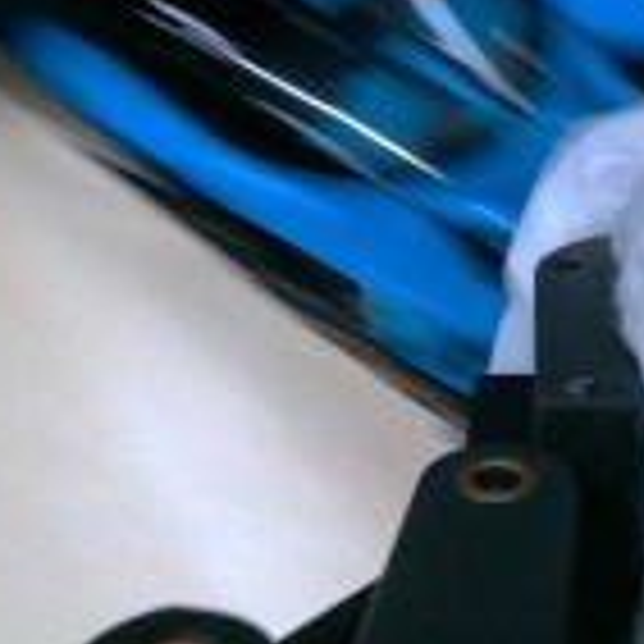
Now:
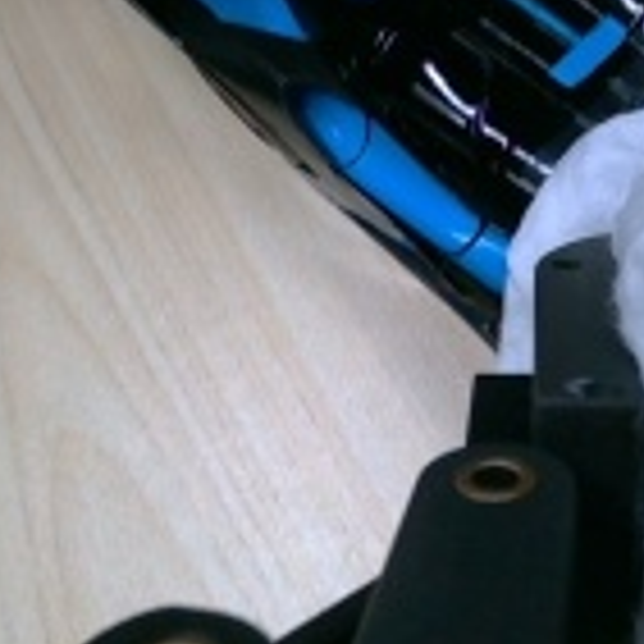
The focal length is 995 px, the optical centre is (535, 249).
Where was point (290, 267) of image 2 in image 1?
[23, 212]
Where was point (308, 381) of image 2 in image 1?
[42, 329]
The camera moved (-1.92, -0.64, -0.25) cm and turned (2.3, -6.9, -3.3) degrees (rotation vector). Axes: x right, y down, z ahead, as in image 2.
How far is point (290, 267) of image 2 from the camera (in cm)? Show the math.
Same point in image 1: (23, 212)
Lens distortion: small
Corrected for the turn = (23, 212) rotated by (-2.3, 6.9, 3.3) degrees = (168, 228)
Disparity in x = 168 - 290 = -122 px
Pixels from centre = 168 - 535 = -367 px
Depth = (focal length * move right - pixels from centre * move ahead) / disparity = (995 * (-1.92) - (-367) * (-0.25)) / (-122) = (-1910.4 - 91.75) / (-122) = -2002.15 / (-122) = 16.4 cm
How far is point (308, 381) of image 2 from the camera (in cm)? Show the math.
Same point in image 1: (42, 329)
Lens distortion: small
Corrected for the turn = (42, 329) rotated by (-2.3, 6.9, 3.3) degrees = (177, 340)
Disparity in x = 177 - 308 = -131 px
Pixels from centre = 177 - 535 = -358 px
Depth = (focal length * move right - pixels from centre * move ahead) / disparity = (995 * (-1.92) - (-358) * (-0.25)) / (-131) = (-1910.4 - 89.5) / (-131) = -1999.9 / (-131) = 15.3 cm
